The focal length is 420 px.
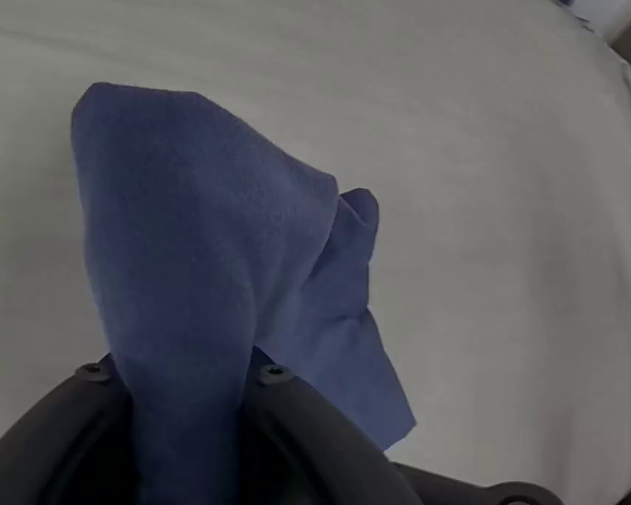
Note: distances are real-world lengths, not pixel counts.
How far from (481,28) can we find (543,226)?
0.33 m

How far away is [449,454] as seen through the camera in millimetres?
307

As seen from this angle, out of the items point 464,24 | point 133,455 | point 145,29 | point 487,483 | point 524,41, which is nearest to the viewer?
point 133,455

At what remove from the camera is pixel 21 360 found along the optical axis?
0.610 feet

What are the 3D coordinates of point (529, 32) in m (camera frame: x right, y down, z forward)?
(0.455, -0.394, 0.707)

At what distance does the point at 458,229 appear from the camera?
38.0cm

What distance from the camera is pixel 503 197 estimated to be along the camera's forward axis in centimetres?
43.5

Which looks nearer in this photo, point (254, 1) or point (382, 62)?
point (254, 1)

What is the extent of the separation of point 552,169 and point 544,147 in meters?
0.03

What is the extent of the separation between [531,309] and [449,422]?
0.529 ft

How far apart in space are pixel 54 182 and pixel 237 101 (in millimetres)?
152

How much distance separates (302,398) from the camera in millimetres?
94

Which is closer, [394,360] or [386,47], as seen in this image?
[394,360]

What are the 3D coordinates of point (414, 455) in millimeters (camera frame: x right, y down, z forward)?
(80, 148, 291)

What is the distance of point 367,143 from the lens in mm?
356

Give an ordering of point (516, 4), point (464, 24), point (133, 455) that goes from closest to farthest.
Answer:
point (133, 455) < point (464, 24) < point (516, 4)

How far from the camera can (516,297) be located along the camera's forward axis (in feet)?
1.31

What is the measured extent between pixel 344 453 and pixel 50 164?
0.791 feet

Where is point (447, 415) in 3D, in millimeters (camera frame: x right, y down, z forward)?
(108, 128, 315)

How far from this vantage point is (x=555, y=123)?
1.904ft

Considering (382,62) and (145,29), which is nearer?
(145,29)

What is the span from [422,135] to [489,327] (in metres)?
0.19

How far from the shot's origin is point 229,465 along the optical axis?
0.10 meters
